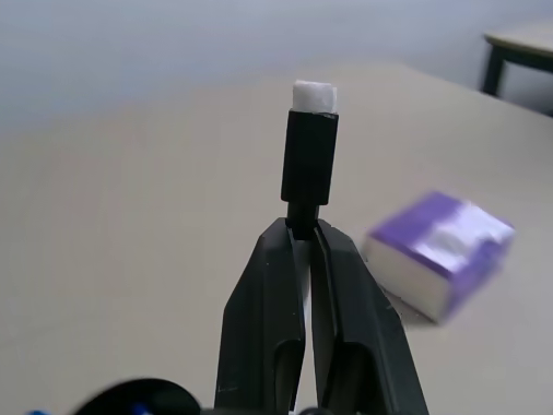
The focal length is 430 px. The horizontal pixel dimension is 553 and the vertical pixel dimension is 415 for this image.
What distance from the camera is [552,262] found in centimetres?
46.0

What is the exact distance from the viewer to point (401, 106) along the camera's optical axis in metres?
0.775

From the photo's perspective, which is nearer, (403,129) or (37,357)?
(37,357)

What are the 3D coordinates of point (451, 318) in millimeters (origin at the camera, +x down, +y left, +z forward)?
(105, -166, 411)

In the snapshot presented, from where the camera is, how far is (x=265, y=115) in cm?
77.9

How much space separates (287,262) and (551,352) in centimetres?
37.8

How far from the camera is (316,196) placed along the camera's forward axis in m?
0.126

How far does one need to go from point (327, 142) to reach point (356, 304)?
4.9cm

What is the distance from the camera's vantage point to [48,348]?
1.347 ft

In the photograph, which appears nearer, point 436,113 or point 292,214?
point 292,214

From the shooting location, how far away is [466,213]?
0.413 metres

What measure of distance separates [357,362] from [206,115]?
758 millimetres

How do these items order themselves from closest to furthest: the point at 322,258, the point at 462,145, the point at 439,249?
the point at 322,258, the point at 439,249, the point at 462,145

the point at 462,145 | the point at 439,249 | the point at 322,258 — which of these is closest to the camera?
the point at 322,258

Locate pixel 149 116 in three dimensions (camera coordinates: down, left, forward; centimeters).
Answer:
(-17.5, 24.3, 81.2)

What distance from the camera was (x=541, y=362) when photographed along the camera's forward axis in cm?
37.1

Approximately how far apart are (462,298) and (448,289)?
0.144 ft

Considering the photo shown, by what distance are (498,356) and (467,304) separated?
0.191 ft

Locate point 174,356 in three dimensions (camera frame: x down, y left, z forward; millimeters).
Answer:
(139, 96, 397)

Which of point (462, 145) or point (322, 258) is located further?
point (462, 145)

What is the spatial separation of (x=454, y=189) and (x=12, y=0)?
79.5 cm

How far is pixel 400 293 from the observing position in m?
0.427

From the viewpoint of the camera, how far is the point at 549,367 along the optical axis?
36.5cm
